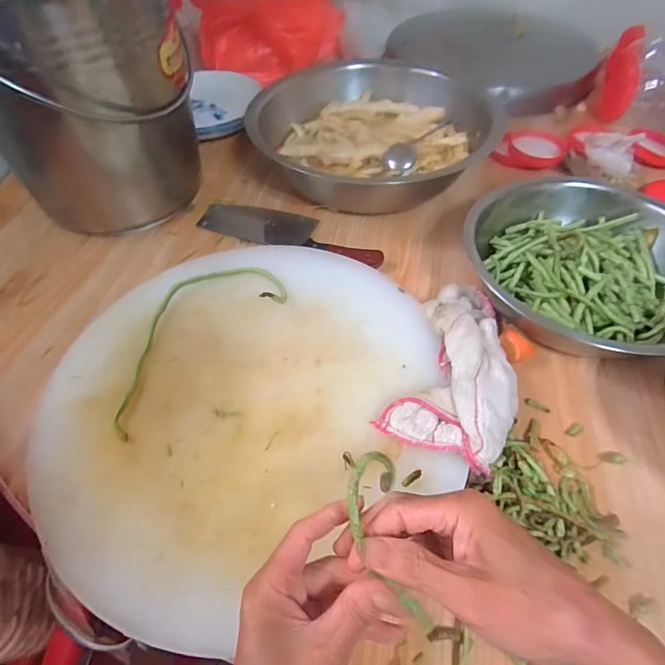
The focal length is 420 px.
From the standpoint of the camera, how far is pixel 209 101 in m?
0.81

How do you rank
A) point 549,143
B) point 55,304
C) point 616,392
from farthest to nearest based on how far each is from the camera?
point 549,143 > point 55,304 > point 616,392

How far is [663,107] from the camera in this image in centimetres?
76.0

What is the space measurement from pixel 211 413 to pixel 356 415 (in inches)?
5.55

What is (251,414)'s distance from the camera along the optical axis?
40.9 centimetres

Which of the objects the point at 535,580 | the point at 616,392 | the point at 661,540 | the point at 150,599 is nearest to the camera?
the point at 535,580

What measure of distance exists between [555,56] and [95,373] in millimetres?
1154

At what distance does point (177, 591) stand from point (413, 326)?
325mm

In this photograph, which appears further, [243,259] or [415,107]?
[415,107]

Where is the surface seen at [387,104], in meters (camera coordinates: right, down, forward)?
(0.095, -0.401, 0.736)

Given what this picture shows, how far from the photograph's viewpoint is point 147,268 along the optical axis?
56.6 cm

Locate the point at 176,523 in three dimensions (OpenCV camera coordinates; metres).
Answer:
(-0.130, 0.159, 0.346)

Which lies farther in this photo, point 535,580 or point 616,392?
point 616,392

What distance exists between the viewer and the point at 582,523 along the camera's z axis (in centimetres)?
37.2

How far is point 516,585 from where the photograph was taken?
0.23m

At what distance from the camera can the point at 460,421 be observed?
0.39 meters

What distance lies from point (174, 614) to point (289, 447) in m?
0.15

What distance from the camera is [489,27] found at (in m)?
0.83

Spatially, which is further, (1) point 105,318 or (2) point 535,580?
(1) point 105,318

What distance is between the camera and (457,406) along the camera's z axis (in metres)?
0.39

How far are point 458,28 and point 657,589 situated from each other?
93.5 centimetres

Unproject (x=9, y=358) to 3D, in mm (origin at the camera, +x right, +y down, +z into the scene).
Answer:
(-382, 31, 479)

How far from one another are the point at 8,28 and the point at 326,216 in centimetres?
40.2
